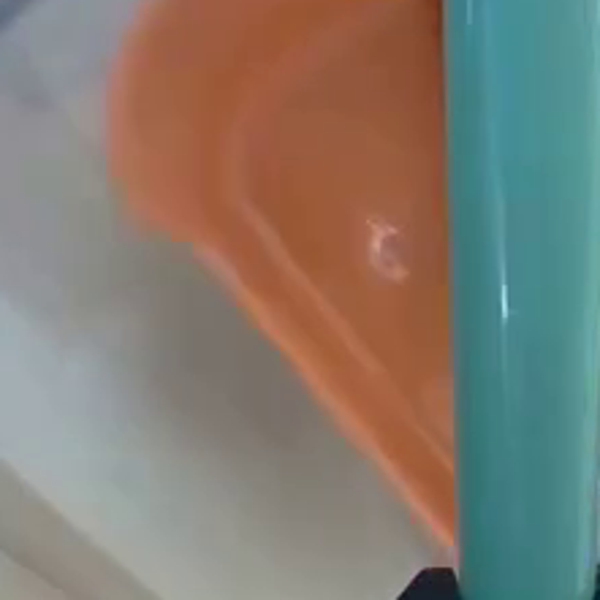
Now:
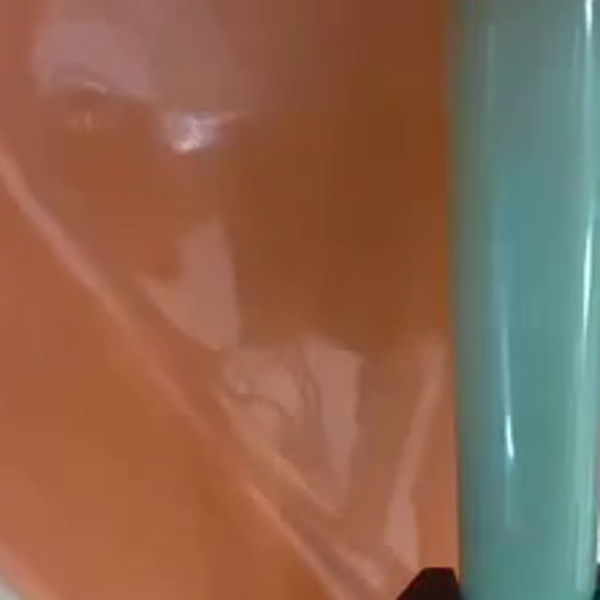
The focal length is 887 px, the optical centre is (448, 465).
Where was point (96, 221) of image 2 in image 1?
[289, 234]
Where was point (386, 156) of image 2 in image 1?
[443, 182]
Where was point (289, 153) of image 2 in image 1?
[390, 186]
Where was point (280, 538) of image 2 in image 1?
[402, 429]
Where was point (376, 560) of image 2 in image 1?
hidden
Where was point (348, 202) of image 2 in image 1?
[425, 210]
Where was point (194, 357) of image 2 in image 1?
[345, 310]
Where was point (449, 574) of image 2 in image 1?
on the gripper
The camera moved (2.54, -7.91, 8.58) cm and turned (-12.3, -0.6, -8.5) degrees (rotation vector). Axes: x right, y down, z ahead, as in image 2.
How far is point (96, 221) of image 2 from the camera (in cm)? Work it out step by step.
Match in image 1: (289, 234)
Lens distortion: small
Corrected for the turn = (289, 234) rotated by (12.3, 0.6, 8.5) degrees = (339, -7)
Parallax in x = 339 - 96 = 243 px
Pixels from centre = 339 - 448 = -109 px
Depth = (focal length * move right - pixels from centre * move ahead) / parallax = (887 * 2.54 - (-109) * 8.58) / 243 = (2252.98 - (-935.22)) / 243 = 3188.2 / 243 = 13.1 cm
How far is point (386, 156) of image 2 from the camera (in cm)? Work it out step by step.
Match in image 1: (443, 182)
Lens distortion: small
Corrected for the turn = (443, 182) rotated by (12.3, 0.6, 8.5) degrees = (513, -43)
Parallax in y = -43 - 156 = -199 px
Pixels from centre = -43 - 465 = -508 px
Depth = (focal length * move down - pixels from centre * move ahead) / parallax = (887 * (-7.91) - (-508) * 8.58) / (-199) = (-7016.17 - (-4358.64)) / (-199) = -2657.53 / (-199) = 13.4 cm
